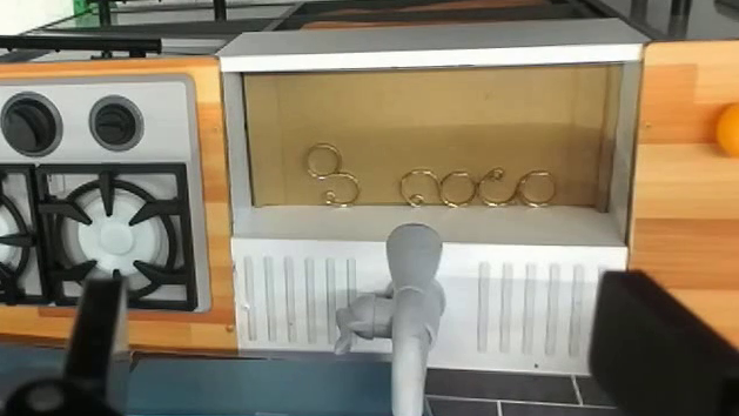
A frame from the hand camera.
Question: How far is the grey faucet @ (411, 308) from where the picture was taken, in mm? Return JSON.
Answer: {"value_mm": 742}

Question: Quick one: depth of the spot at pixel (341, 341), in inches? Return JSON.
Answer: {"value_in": 31.9}

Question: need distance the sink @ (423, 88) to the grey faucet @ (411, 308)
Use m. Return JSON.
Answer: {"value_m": 0.207}

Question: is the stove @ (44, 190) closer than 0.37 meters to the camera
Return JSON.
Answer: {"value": false}

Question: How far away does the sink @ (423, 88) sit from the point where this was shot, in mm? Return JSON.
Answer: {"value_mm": 812}

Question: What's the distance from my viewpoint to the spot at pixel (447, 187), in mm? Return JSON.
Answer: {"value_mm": 839}

